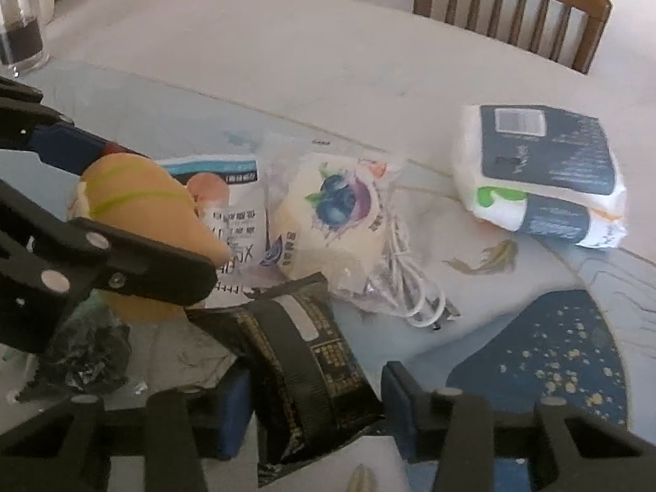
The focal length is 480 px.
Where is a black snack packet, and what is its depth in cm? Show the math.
Position in the image: (306, 371)
Endpoints: (255, 295), (326, 456)
Size in the image = √((326 - 255)² + (456 - 295)²) = 176 px
True size ≈ 5.4 cm
Depth = focal length · true size / size in the image = 480 · 5.4 / 176 = 14.7 cm
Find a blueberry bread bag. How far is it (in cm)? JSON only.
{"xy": [332, 217], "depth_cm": 22.9}
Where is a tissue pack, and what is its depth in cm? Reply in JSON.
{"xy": [537, 172], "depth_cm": 27.4}
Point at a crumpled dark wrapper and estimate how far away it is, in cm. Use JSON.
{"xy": [81, 352], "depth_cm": 18.7}
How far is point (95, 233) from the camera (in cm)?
11.9
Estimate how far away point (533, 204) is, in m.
0.26
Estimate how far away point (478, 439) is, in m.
0.08
